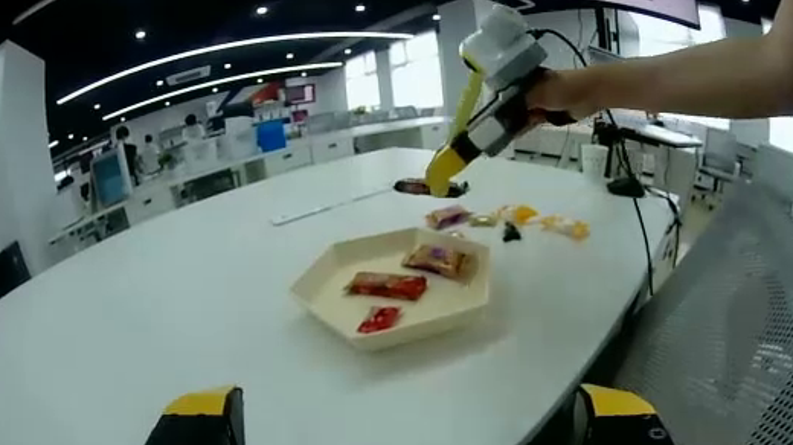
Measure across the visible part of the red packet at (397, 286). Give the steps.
Actual size: about 8.3 cm
Edges: (350, 283), (426, 289)
Size in pixels = sqrt((426 - 350)^2 + (289 - 283)^2) = 76 px
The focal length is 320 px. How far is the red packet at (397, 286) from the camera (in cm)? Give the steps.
Depth = focal length * actual size / size in pixels = 320 * 8.3 / 76 = 34.9 cm
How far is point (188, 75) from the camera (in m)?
4.296
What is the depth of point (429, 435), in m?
0.191
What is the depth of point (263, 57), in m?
4.863
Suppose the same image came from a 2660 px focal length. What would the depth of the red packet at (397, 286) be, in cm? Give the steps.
Depth = focal length * actual size / size in pixels = 2660 * 8.3 / 76 = 290.5 cm
